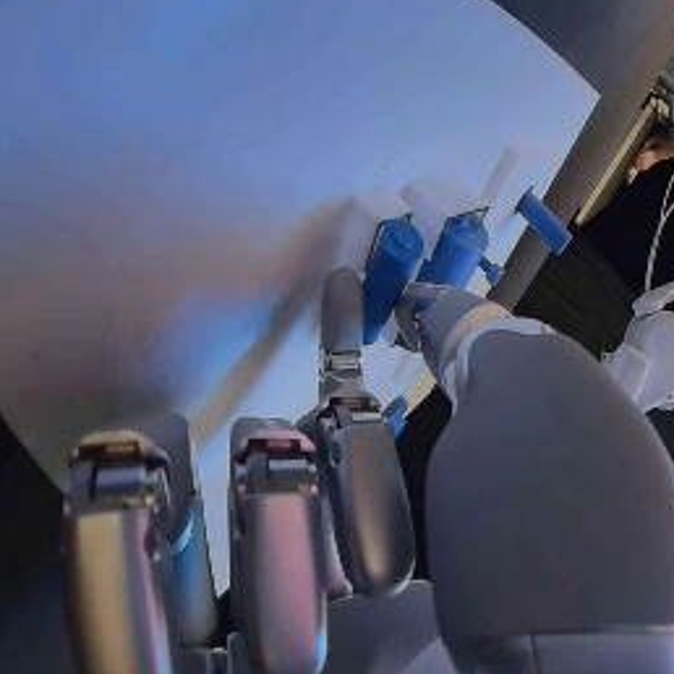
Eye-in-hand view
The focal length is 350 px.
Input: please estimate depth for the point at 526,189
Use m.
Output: It's about 0.216 m away.
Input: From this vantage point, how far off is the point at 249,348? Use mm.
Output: Depth: 125 mm.
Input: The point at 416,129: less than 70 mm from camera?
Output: no
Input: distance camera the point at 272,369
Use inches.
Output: It's roughly 5.7 in from the lens.
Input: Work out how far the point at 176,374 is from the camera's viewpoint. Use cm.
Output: 10.4 cm.
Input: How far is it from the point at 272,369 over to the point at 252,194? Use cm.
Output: Approximately 6.9 cm.
